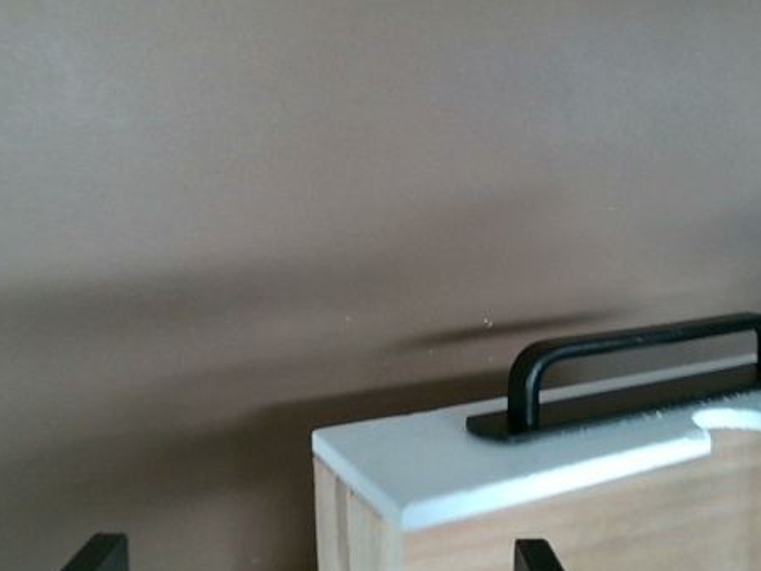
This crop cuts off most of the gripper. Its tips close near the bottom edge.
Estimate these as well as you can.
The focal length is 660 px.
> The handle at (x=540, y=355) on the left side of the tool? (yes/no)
no
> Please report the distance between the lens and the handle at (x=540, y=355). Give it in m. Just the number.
0.282
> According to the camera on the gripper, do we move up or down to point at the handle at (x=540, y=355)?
up
